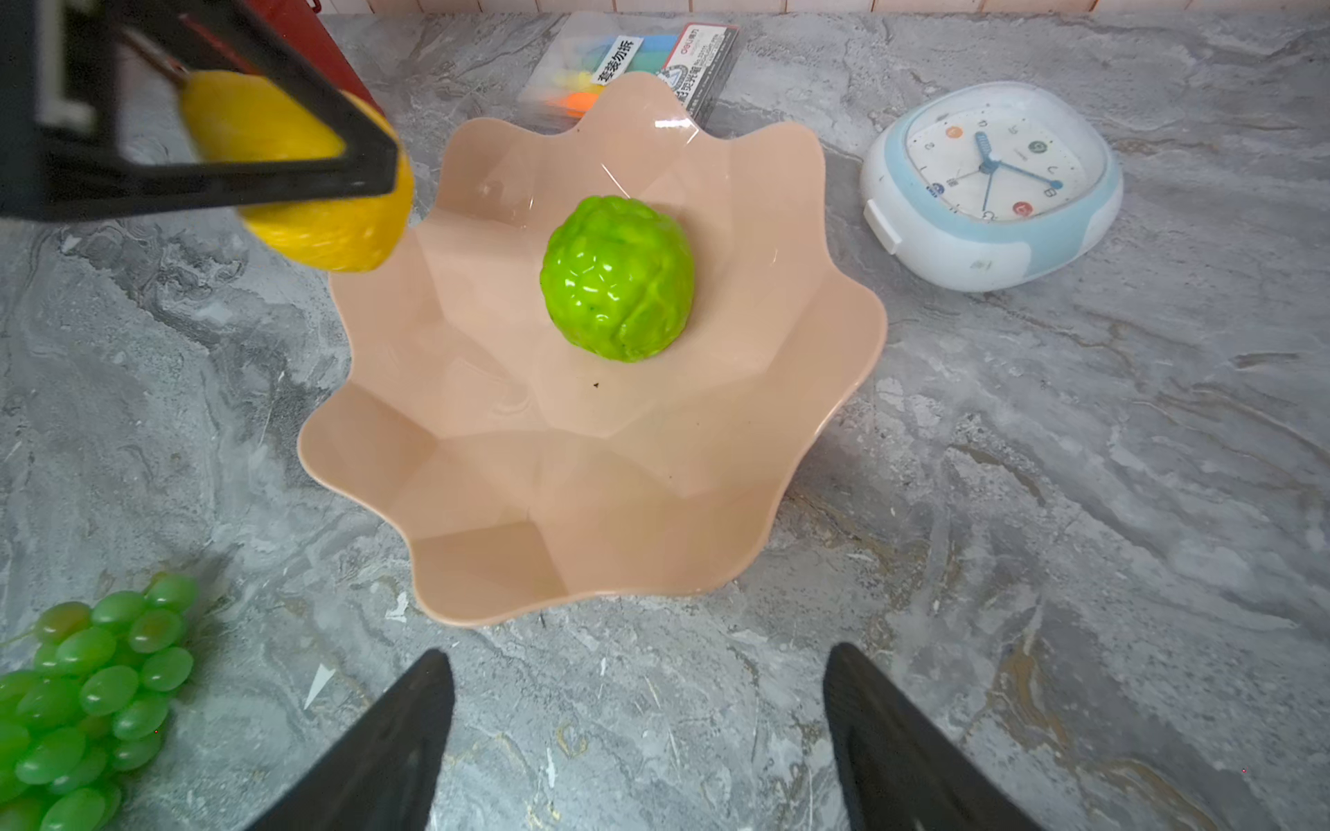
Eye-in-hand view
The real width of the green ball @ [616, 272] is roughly 6.8 cm.
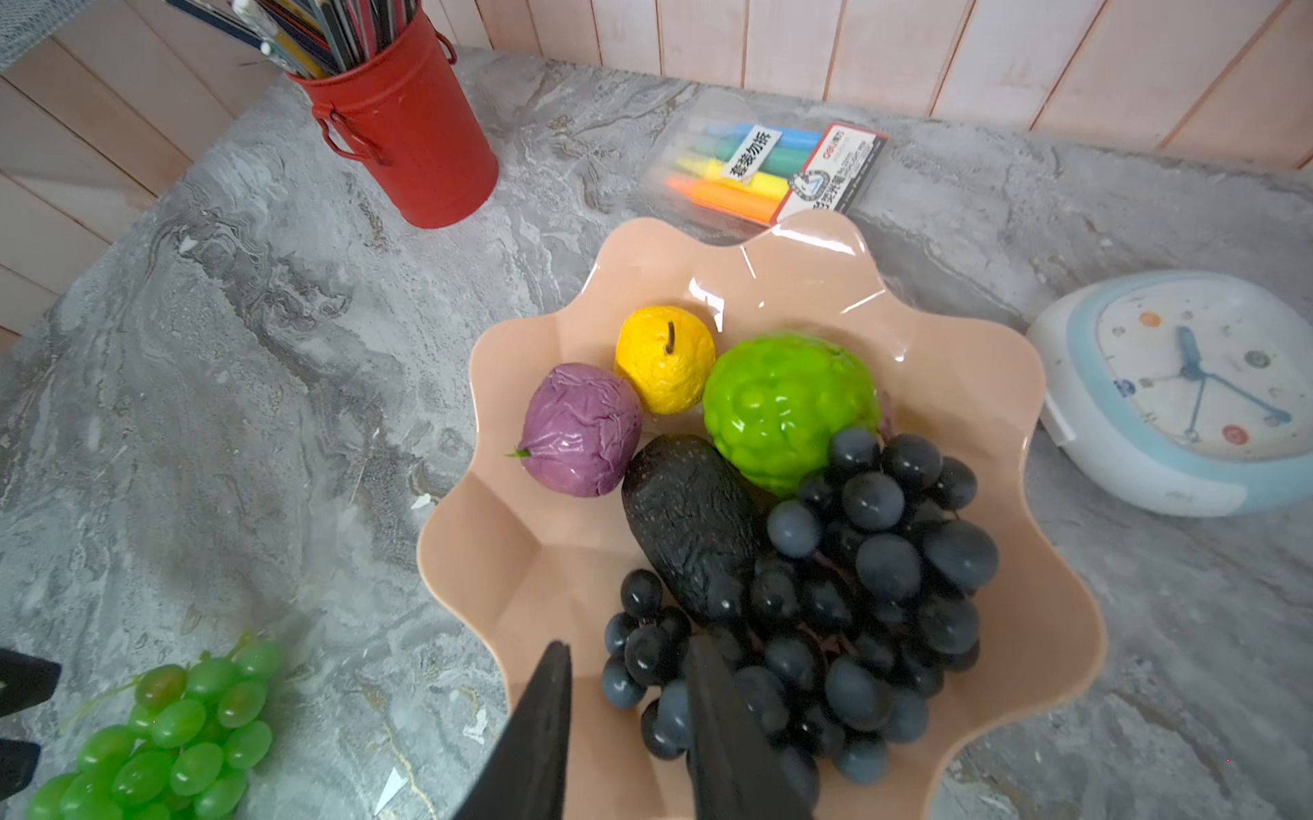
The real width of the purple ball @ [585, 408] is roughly 5.0 cm.
